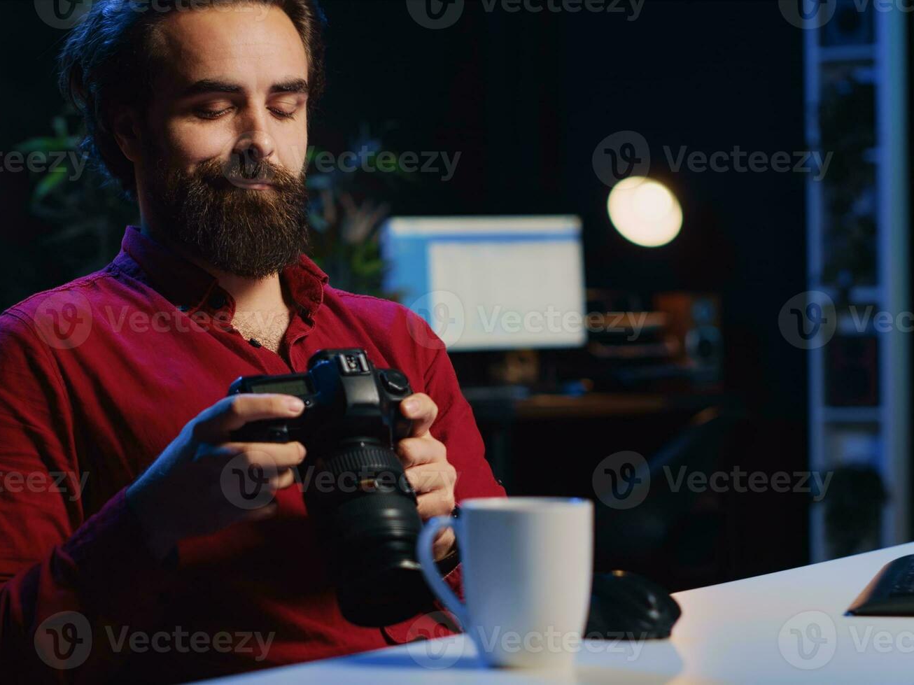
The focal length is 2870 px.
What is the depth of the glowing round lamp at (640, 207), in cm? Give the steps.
Opposite edges: (606, 210), (682, 210)
True span ≈ 19.8 cm
Span in the image = 682 − 606 = 76 px
Depth = focal length × true span / span in the image = 2870 × 19.8 / 76 = 747.7 cm
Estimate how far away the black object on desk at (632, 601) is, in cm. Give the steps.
Opposite edges: (589, 607), (681, 608)
True span ≈ 8.9 cm
Span in the image = √((681 − 589)² + (608 − 607)²) = 92 px
Depth = focal length × true span / span in the image = 2870 × 8.9 / 92 = 277.6 cm
